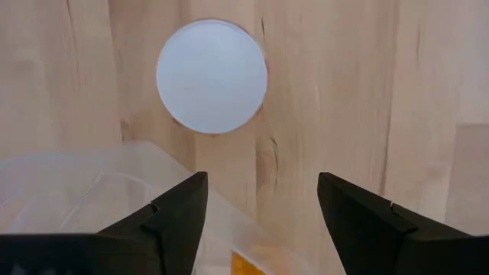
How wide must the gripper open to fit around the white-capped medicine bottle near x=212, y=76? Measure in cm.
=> Best guess: 4.4 cm.
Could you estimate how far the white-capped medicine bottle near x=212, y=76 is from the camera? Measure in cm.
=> Approximately 9.8 cm.
